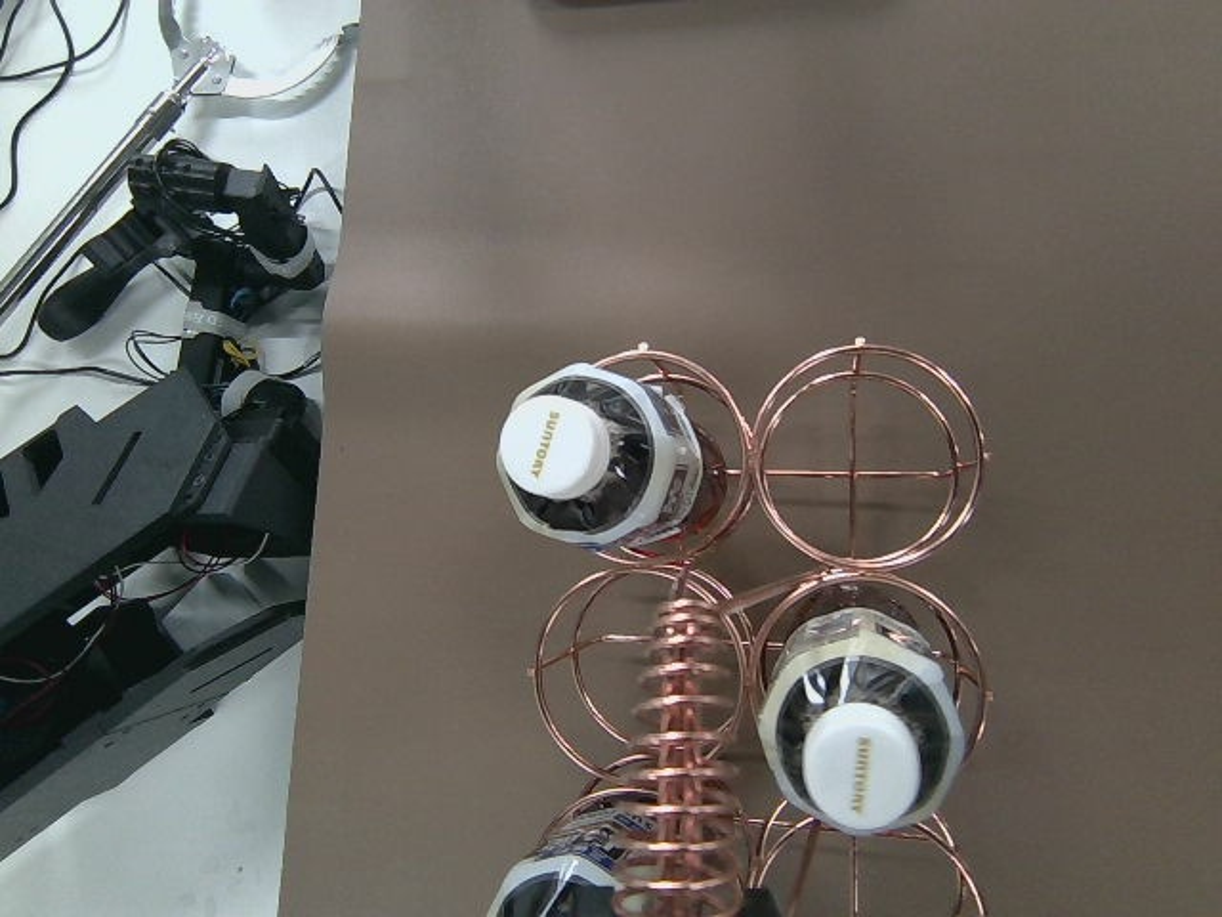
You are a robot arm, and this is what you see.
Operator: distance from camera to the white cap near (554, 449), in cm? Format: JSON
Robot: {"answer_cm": 29.5}
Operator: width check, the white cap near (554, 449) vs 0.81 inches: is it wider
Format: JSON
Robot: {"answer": true}
